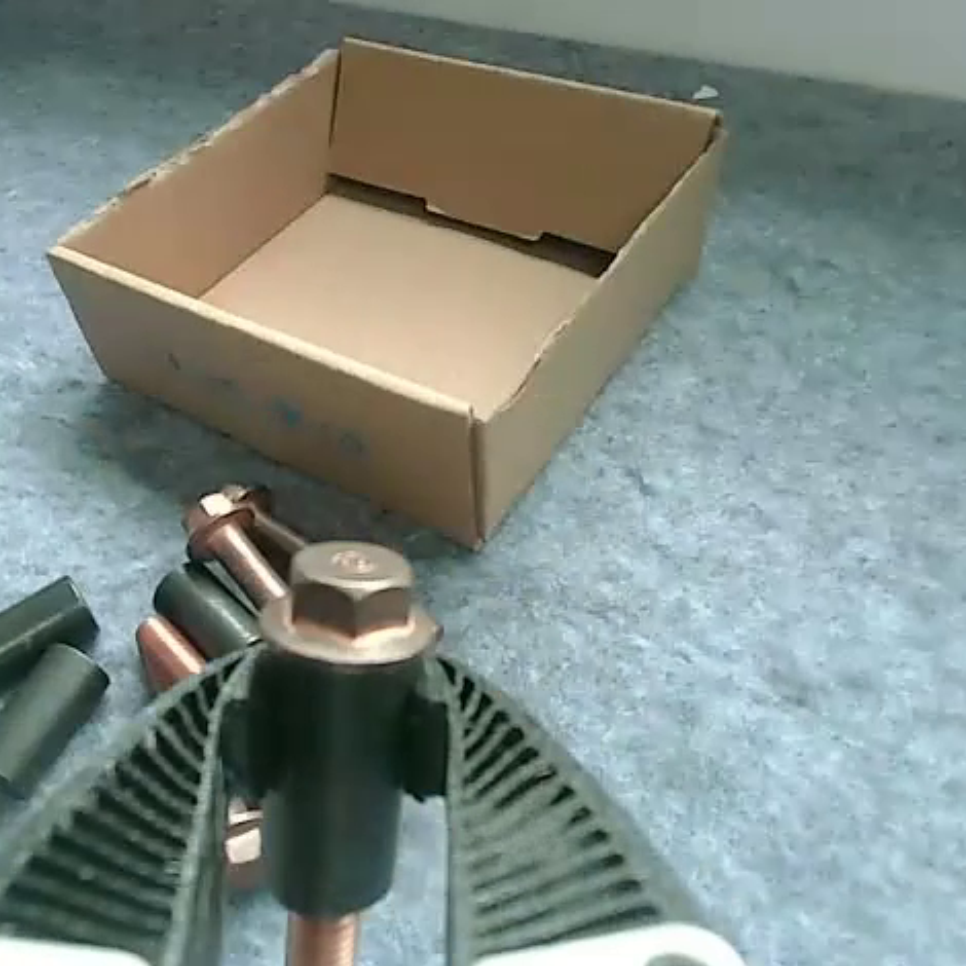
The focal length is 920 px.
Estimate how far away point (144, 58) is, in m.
0.485
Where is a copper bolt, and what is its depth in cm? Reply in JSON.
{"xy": [321, 944], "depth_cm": 11.9}
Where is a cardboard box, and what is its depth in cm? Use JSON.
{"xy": [395, 276], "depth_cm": 33.6}
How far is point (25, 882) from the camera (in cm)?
8.0
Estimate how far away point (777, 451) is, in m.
0.266
